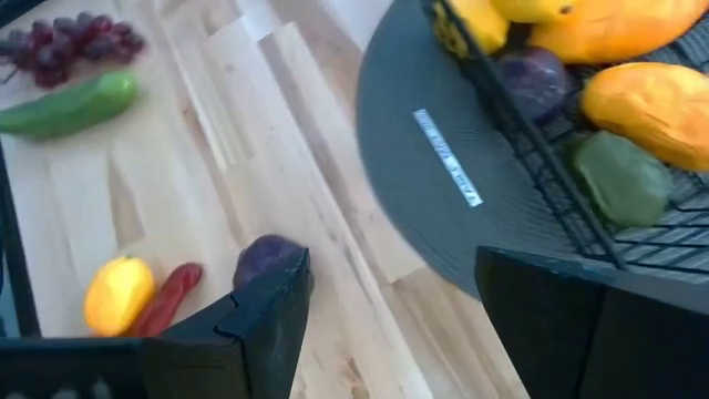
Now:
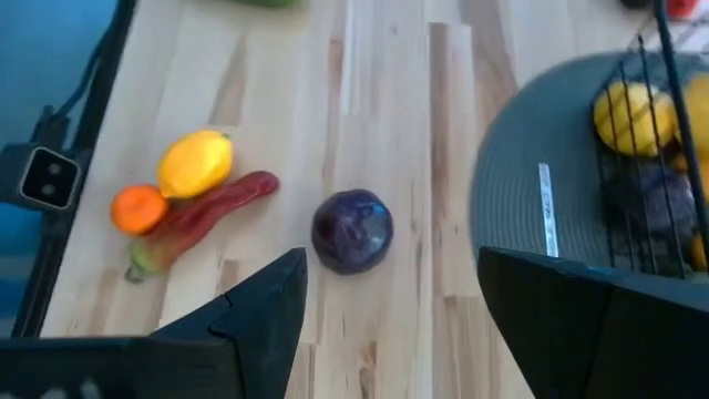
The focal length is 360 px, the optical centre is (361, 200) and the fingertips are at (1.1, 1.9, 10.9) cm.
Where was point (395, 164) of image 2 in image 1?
[288, 186]
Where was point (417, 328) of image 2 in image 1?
[381, 326]
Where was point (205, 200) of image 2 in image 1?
[140, 323]
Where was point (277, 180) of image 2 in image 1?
[198, 265]
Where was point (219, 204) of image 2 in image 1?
[155, 319]
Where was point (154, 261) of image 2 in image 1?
out of view
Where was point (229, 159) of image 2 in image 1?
[145, 273]
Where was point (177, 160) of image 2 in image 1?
[95, 302]
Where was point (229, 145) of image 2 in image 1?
[139, 262]
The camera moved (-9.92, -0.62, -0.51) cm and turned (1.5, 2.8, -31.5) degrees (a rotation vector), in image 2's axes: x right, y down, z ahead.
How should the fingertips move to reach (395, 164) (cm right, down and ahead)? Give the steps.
Same point in image 1: (288, 186)
Lens distortion: small
With the camera's turn undone = (288, 186) rotated by (-1.5, -2.8, 31.5) degrees = (286, 154)
Parallax in x = 286 − 395 = -109 px
Pixels from centre = 286 − 361 = -75 px
Depth = (focal length × move right − pixels from centre × move ahead) ÷ parallax = (360 × (-9.92) − (-75) × (-0.51)) ÷ (-109) = (-3571.2 − 38.25) ÷ (-109) = -3609.45 ÷ (-109) = 33.1 cm
Right of the camera = (x − centre x) × depth ÷ focal length = (395 − 361) × 33.1 ÷ 360 = 3.1 cm
Down from the camera = (y − centre y) × depth ÷ focal length = (164 − 200) × 33.1 ÷ 360 = -3.3 cm
From the fingertips = (right, down, depth) − fingertips = (3.1, -3.3, 33.1) − (1.1, 1.9, 10.9) = (2.0, -5.2, 22.2) cm
Between the fingers? no
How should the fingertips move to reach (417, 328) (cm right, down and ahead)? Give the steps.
Same point in image 1: (381, 326)
Lens distortion: small
With the camera's turn undone = (381, 326) rotated by (-1.5, -2.8, 31.5) degrees = (292, 324)
Parallax in x = 292 − 417 = -125 px
Pixels from centre = 292 − 361 = -69 px
Depth = (focal length × move right − pixels from centre × move ahead) ÷ parallax = (360 × (-9.92) − (-69) × (-0.51)) ÷ (-125) = (-3571.2 − 35.19) ÷ (-125) = -3606.39 ÷ (-125) = 28.9 cm
Right of the camera = (x − centre x) × depth ÷ focal length = (417 − 361) × 28.9 ÷ 360 = 4.5 cm
Down from the camera = (y − centre y) × depth ÷ focal length = (328 − 200) × 28.9 ÷ 360 = 10.3 cm
From the fingertips = (right, down, depth) − fingertips = (4.5, 10.3, 28.9) − (1.1, 1.9, 10.9) = (3.4, 8.4, 18.0) cm
Between the fingers? no
